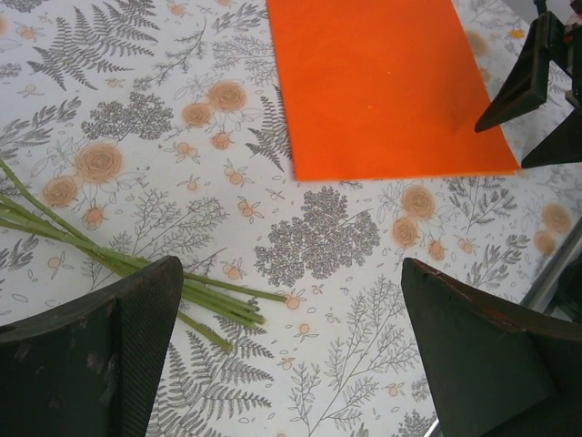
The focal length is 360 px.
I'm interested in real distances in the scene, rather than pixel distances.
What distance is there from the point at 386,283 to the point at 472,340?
26.6 centimetres

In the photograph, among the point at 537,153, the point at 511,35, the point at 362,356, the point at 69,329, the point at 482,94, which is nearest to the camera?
the point at 69,329

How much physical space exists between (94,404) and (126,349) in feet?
0.059

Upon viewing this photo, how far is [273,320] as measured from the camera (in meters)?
0.316

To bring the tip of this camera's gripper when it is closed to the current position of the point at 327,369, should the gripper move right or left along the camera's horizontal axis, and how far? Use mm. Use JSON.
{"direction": "right", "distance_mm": 34}

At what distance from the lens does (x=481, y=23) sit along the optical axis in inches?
20.38

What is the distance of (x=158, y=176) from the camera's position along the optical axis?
0.339m

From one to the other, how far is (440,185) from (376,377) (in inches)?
8.65

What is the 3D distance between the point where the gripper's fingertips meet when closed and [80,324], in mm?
84

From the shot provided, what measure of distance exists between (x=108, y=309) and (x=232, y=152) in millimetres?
286

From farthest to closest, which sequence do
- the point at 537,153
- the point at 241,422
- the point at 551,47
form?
the point at 537,153 → the point at 551,47 → the point at 241,422

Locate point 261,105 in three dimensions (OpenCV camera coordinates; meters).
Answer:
(-0.029, -0.125, 0.390)

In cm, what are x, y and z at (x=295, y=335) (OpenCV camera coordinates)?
(0.7, 10.3, 31.5)

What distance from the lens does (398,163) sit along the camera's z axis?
400 mm

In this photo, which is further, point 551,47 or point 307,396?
point 551,47

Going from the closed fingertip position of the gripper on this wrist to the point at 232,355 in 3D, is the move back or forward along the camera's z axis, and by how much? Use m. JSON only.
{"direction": "forward", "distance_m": 0.150}

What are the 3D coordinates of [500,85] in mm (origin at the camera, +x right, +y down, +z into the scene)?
(290, -182, 480)

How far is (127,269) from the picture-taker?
0.292m

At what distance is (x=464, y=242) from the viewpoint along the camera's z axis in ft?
1.257

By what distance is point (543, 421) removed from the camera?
6.7 centimetres

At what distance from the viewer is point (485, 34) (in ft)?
1.675

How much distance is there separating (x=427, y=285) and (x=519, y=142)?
43.2 centimetres

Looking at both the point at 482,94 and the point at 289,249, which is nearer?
the point at 289,249

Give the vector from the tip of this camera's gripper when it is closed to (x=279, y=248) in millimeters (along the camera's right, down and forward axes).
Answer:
(-9, 9, 190)

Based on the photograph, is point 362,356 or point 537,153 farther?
point 537,153

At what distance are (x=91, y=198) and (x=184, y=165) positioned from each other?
88 millimetres

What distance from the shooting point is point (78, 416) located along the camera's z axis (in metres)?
0.080
